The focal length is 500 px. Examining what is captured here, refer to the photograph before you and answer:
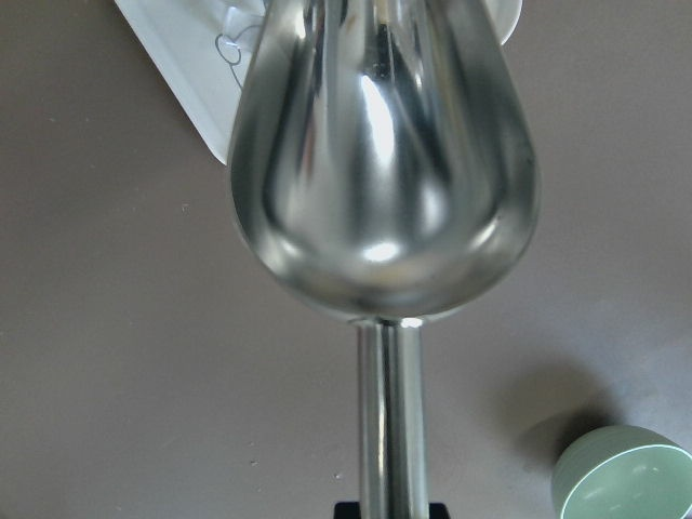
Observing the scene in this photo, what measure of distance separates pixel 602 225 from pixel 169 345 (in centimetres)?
35.0

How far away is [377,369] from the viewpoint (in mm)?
116

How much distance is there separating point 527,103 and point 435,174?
0.252 metres

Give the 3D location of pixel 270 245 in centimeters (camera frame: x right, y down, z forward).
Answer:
(-2.1, -0.3, 13.9)

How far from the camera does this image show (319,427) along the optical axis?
43.4 centimetres

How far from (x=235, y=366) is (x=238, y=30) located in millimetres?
245

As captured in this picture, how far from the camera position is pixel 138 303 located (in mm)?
368

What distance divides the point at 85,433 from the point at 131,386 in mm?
60

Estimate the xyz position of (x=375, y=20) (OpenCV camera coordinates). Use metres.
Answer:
(0.009, -0.075, 0.158)

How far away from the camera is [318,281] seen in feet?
0.434

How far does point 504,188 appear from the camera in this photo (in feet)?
0.484

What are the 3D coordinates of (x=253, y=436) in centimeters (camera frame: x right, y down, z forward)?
(-8.0, 15.3, 42.8)

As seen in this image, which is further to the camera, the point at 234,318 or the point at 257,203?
the point at 234,318

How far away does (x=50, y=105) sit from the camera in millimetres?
310

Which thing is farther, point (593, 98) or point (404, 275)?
point (593, 98)

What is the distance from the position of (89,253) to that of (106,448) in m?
0.174

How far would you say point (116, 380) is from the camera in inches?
15.37

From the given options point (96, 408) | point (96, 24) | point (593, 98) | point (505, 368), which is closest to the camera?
point (96, 24)

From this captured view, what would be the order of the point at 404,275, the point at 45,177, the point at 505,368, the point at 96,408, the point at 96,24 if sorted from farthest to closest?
the point at 505,368 → the point at 96,408 → the point at 45,177 → the point at 96,24 → the point at 404,275

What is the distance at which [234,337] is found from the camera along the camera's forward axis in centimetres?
39.0

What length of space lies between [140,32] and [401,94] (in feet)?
0.746

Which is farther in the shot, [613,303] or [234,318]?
[613,303]

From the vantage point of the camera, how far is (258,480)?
44.8 cm
